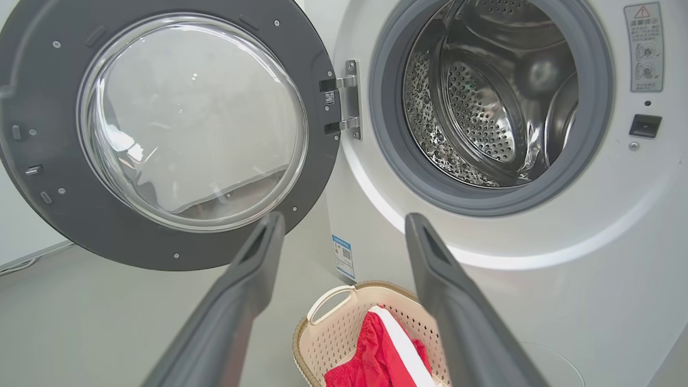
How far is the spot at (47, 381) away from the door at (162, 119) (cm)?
Estimated: 67.2 cm.
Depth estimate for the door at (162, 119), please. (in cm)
Roughly 34.9 cm.
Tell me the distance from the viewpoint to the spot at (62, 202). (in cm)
Around 35.2 cm.
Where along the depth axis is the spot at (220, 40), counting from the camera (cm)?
The depth is 35.2 cm.
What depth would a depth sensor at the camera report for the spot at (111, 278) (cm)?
Depth: 88.9 cm.
